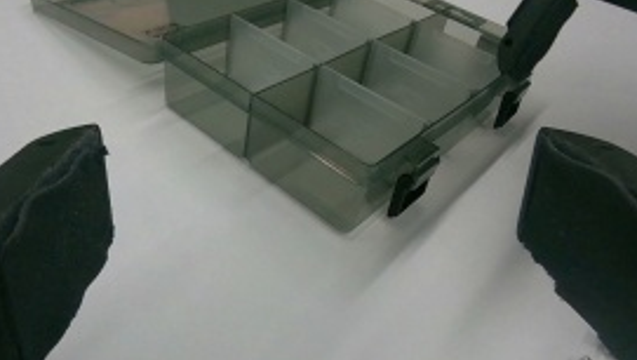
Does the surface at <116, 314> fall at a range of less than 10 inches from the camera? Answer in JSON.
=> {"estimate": true}
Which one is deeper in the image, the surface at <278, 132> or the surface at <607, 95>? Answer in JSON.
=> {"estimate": "surface at <607, 95>"}
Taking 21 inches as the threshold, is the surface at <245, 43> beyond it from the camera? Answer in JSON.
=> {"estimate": false}
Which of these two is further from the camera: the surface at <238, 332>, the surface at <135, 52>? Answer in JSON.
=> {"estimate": "surface at <135, 52>"}
